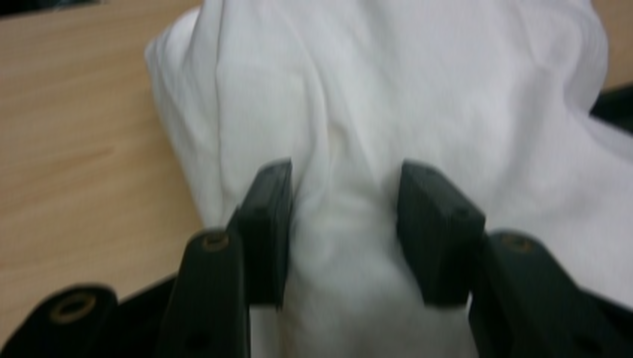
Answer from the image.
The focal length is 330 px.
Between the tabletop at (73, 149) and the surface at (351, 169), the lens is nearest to the surface at (351, 169).
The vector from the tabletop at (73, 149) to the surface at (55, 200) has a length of 36 mm.
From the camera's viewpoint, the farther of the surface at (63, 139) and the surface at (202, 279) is the surface at (63, 139).
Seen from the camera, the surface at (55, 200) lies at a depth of 166 mm.
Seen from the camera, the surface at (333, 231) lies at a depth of 104 mm.
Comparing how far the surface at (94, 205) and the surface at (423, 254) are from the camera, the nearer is the surface at (423, 254).
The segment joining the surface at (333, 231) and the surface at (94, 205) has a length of 134 mm.
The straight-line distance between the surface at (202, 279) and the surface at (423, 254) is 56 mm.
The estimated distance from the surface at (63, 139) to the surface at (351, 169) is 180 mm.
